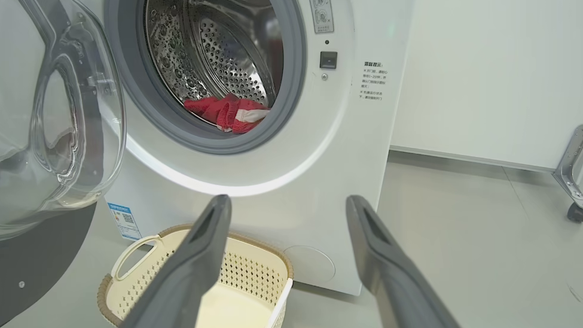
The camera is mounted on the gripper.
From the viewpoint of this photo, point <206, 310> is 55 cm away.
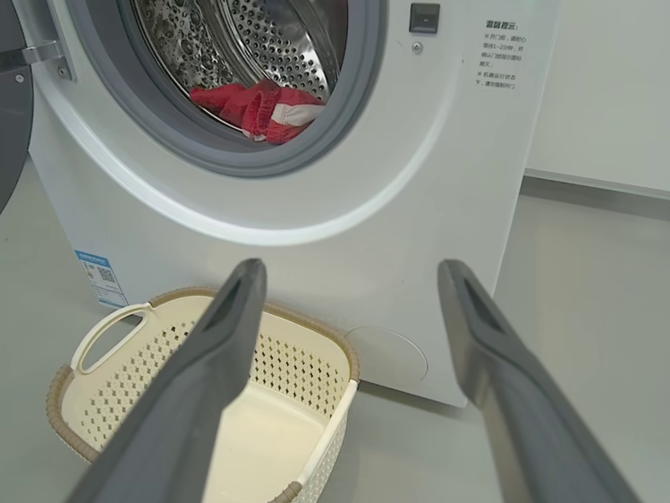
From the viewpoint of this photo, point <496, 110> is 34 cm away.
